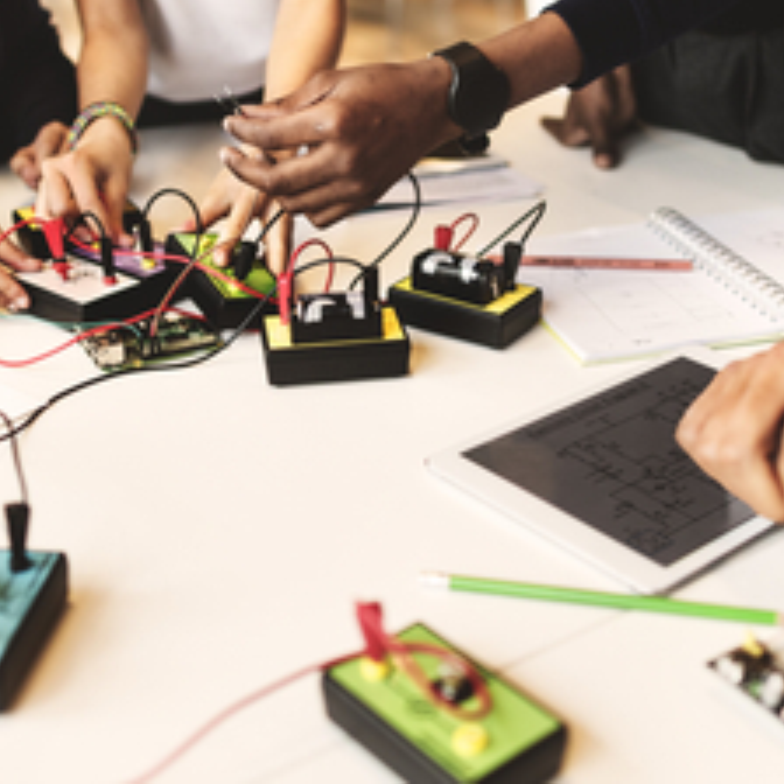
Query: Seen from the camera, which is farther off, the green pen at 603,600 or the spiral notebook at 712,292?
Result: Seen from the camera, of the green pen at 603,600 and the spiral notebook at 712,292 the further one is the spiral notebook.
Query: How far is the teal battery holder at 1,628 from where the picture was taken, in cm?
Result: From the lens, the teal battery holder at 1,628 is about 57.3cm away.
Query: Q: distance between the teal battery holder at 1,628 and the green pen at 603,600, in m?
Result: In the real scene, the teal battery holder at 1,628 and the green pen at 603,600 are separated by 0.252m, point to point.
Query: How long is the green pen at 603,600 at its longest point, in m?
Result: In the real world, the longest dimension of the green pen at 603,600 is about 0.154m.
